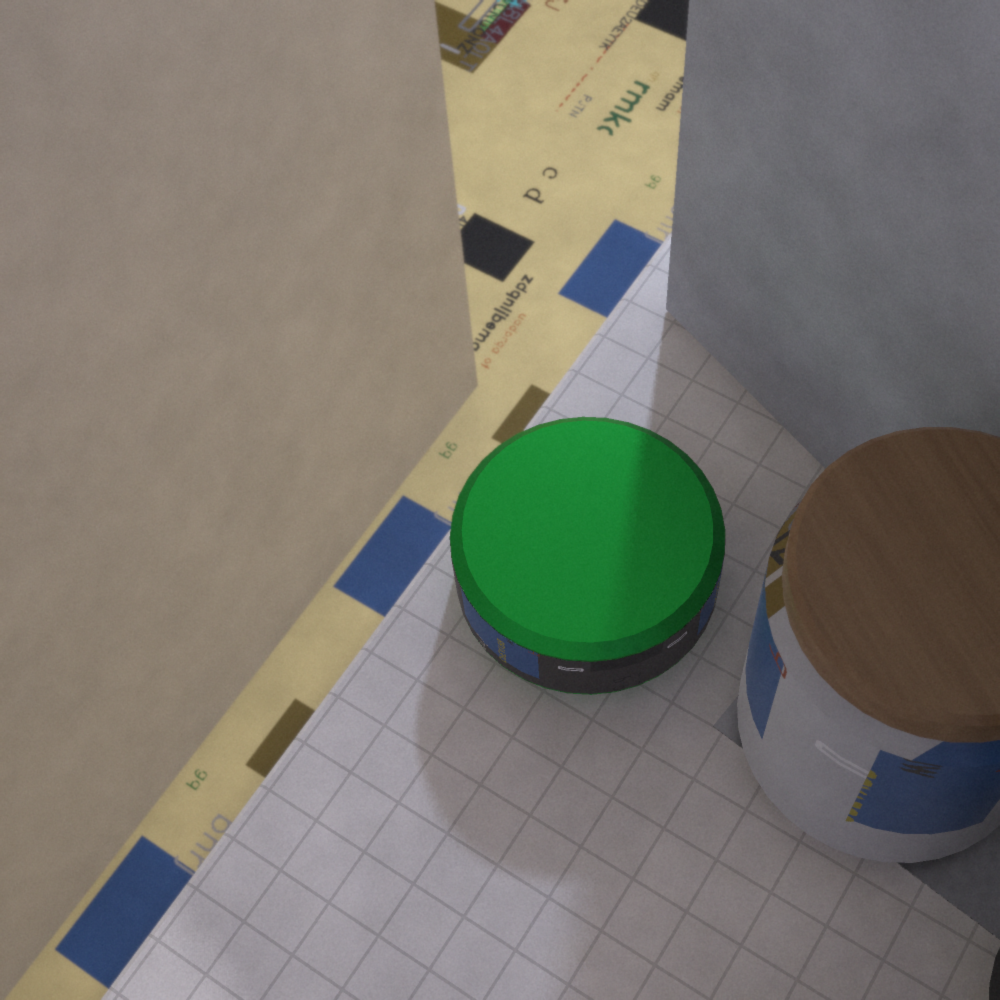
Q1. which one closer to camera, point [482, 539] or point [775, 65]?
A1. point [775, 65]

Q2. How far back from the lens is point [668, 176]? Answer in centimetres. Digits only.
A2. 140.1

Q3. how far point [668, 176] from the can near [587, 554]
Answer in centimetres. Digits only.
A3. 99.9

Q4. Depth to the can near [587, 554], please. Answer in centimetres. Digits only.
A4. 46.1

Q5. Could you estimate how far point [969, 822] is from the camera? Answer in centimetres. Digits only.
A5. 41.1

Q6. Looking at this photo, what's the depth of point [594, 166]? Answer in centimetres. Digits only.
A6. 141.1

